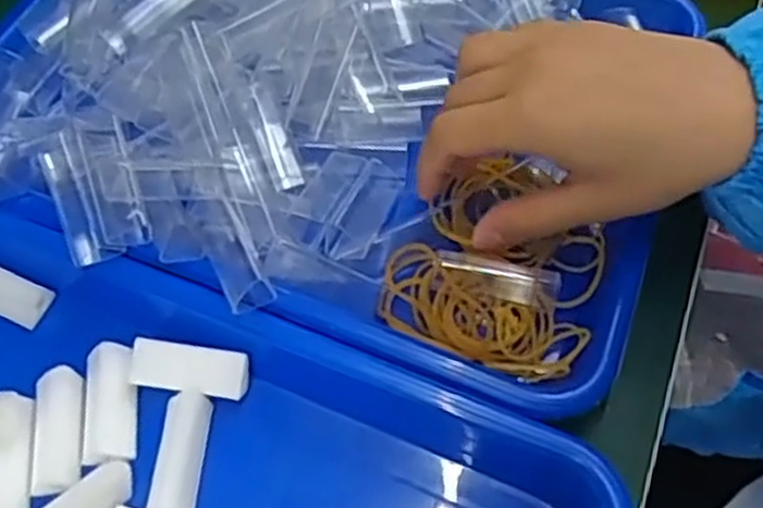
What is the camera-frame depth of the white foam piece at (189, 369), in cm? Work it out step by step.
Edge pixels: (131, 362), (249, 378)
Actual size parallel to the image plane ≈ 4.8 cm
Size in pixels = sqrt((249 - 131)^2 + (378 - 362)^2) = 119 px
Focal length ≈ 830 px
Distance from the camera = focal length * actual size / size in pixels = 830 * 4.8 / 119 = 33.5 cm
